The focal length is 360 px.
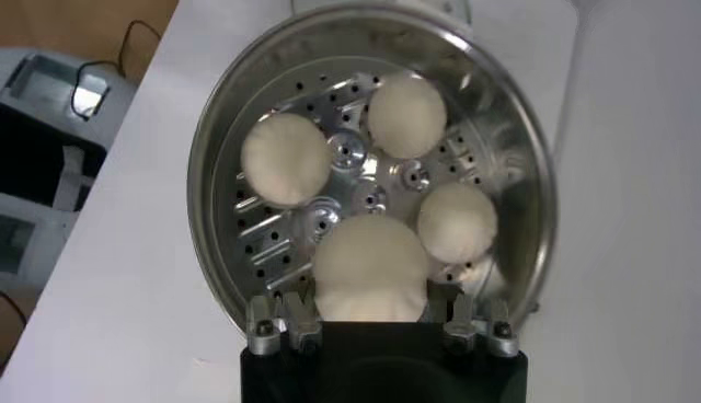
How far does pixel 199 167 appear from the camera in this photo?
0.248m

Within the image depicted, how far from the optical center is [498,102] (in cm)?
32.0

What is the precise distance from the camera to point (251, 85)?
29.3 cm

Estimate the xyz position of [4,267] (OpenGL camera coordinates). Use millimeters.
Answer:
(-749, -138, -763)

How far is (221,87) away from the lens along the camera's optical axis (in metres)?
0.252

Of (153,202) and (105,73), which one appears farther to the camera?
(105,73)

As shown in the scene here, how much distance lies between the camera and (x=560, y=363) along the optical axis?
0.486m

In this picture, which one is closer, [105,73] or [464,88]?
[464,88]

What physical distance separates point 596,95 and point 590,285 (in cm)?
28.8

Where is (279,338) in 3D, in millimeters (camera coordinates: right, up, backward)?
(-31, -57, -150)

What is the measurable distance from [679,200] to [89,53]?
148.5 centimetres

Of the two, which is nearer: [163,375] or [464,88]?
[464,88]

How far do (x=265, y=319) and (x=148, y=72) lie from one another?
0.429 metres

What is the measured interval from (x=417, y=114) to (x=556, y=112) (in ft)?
1.303

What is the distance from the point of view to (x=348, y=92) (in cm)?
34.8

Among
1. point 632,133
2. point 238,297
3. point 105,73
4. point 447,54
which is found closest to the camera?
point 238,297

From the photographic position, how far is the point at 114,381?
0.396 meters

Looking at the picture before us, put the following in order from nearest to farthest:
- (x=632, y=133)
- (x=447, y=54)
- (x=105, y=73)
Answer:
1. (x=447, y=54)
2. (x=632, y=133)
3. (x=105, y=73)

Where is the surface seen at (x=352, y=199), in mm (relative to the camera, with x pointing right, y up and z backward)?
(-2, 3, -331)

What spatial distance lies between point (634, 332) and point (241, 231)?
568 millimetres

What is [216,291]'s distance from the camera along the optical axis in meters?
0.234

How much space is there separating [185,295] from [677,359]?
2.258 ft

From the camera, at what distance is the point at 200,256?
0.764ft
